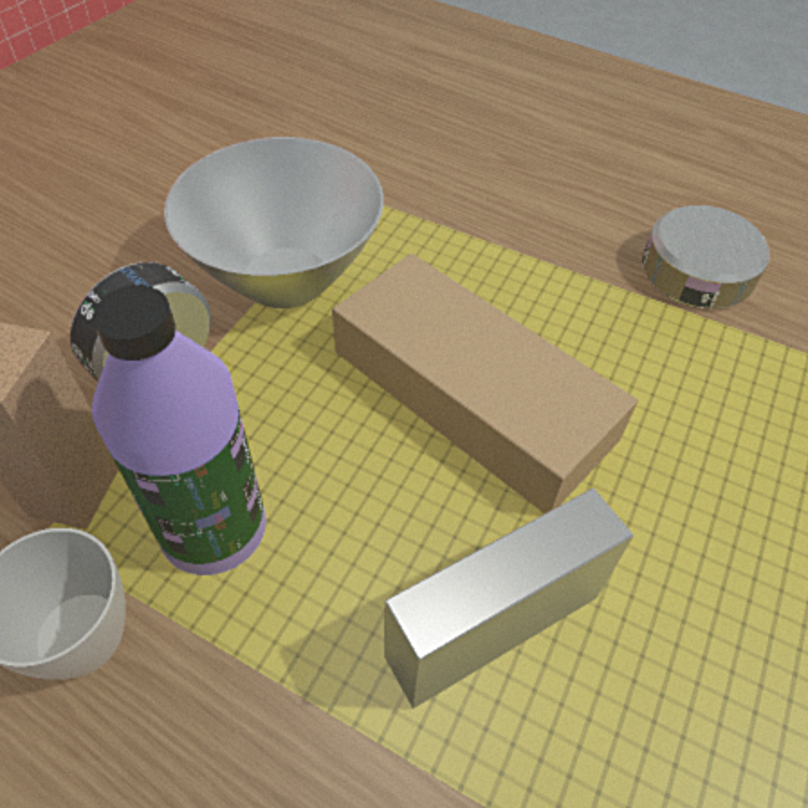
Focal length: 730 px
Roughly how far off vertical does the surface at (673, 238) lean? 89°
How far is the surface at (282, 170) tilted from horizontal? 63°
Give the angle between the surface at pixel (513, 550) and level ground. 0°
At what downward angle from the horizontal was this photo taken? 53°
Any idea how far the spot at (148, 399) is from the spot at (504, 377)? 22.2 centimeters
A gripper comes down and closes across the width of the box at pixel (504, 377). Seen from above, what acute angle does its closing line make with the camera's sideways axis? 49°
